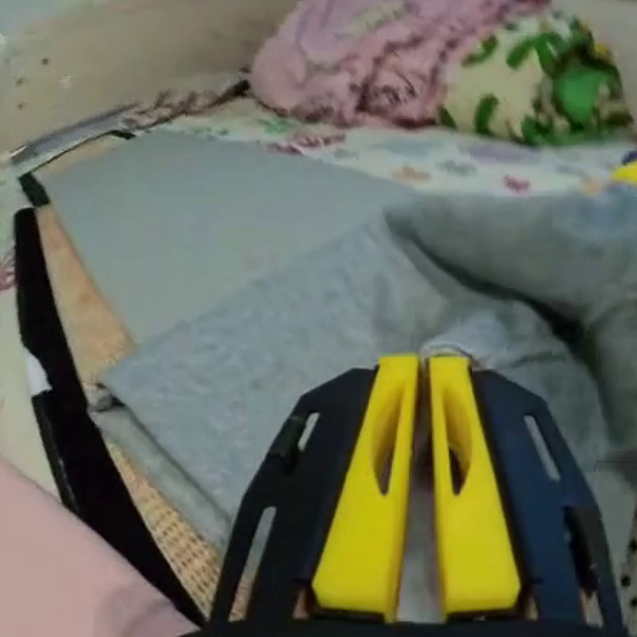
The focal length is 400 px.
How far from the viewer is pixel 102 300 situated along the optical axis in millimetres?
670

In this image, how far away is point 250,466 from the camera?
0.39 meters

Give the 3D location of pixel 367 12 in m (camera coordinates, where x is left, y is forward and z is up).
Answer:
(-0.149, 1.617, 1.446)

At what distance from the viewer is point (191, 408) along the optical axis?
0.46 m

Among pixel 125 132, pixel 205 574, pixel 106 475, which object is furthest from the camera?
pixel 125 132

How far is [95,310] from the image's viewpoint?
0.65m

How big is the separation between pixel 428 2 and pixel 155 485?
6.362 feet

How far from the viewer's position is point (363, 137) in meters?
1.33

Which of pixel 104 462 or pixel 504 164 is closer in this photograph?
pixel 104 462

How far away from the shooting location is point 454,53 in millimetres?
1338

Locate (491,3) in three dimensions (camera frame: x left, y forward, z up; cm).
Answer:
(-64.1, 133.2, 137.0)

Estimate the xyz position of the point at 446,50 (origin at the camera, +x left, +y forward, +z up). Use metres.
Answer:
(-0.440, 1.344, 1.057)

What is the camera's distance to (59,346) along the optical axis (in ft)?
1.91

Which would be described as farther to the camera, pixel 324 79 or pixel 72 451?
pixel 324 79

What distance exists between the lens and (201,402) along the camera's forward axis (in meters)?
0.47

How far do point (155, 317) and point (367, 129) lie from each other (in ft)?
3.73

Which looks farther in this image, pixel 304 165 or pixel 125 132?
pixel 125 132

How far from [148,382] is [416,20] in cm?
167.6

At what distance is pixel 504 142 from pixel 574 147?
0.988 ft

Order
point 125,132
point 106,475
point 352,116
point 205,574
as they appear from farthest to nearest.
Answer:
1. point 125,132
2. point 352,116
3. point 106,475
4. point 205,574

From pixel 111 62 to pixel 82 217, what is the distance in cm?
213.5

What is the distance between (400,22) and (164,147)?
1087 millimetres

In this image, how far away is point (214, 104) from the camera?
219.0 cm
